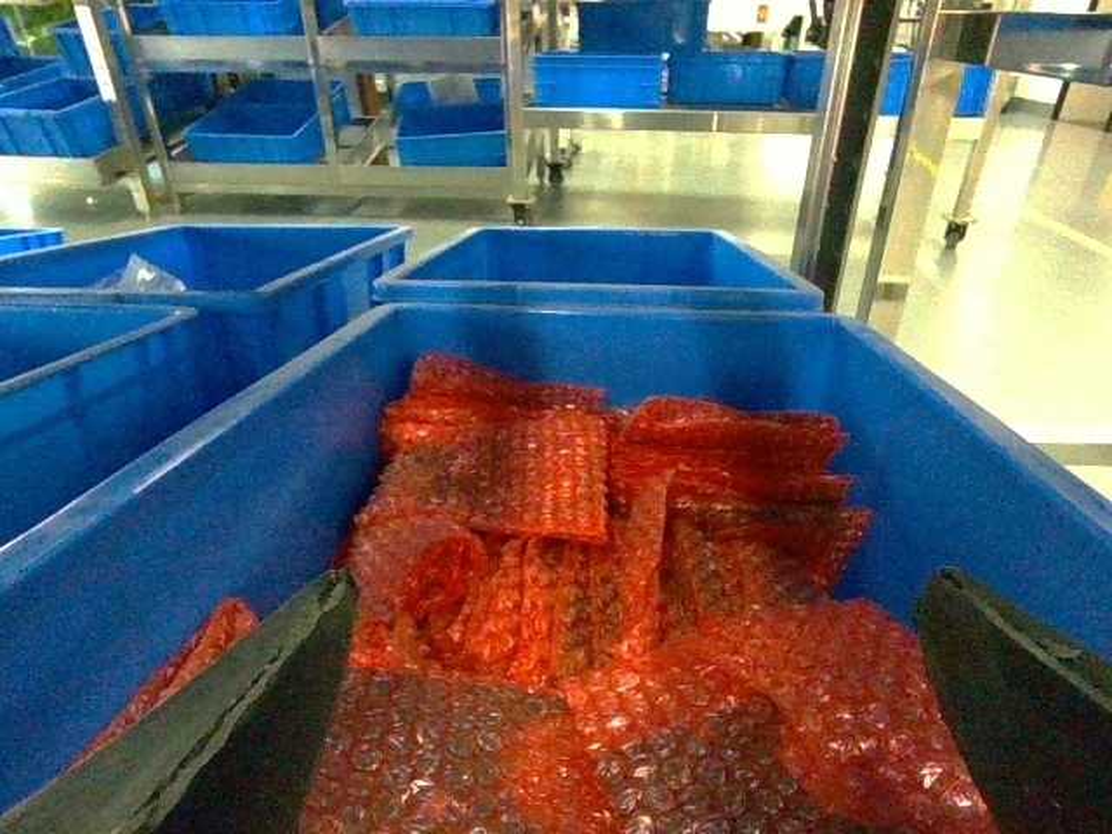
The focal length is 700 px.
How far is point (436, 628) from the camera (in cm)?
29.6
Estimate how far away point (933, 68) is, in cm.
67.5
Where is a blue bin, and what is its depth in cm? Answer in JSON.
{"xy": [542, 268], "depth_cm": 96.4}
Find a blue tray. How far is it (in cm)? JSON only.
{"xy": [240, 504], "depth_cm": 30.1}
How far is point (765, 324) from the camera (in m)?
0.51
